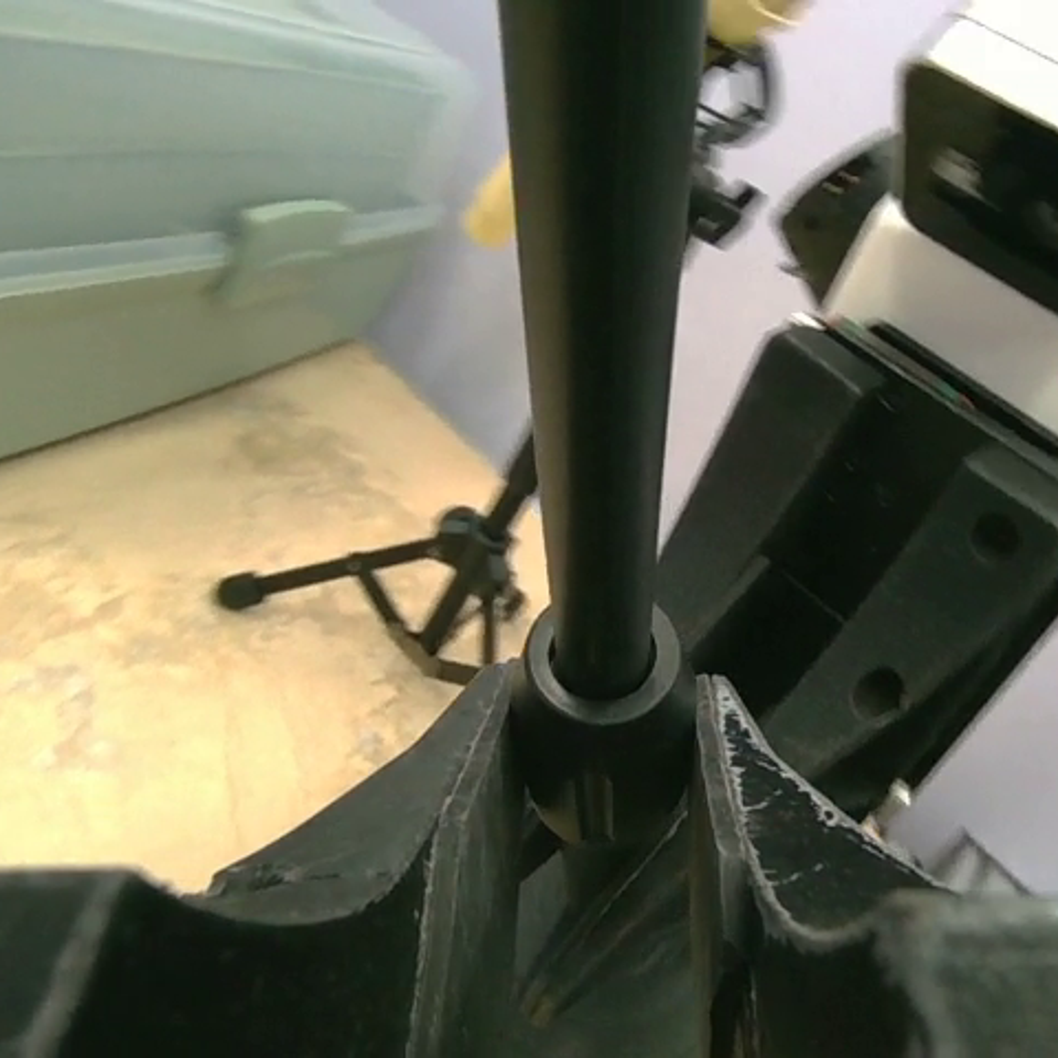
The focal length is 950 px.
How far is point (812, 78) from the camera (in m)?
0.594
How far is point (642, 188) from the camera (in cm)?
6.3
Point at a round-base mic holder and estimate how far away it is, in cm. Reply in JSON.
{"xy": [600, 750], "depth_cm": 10.9}
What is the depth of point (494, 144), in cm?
72.3
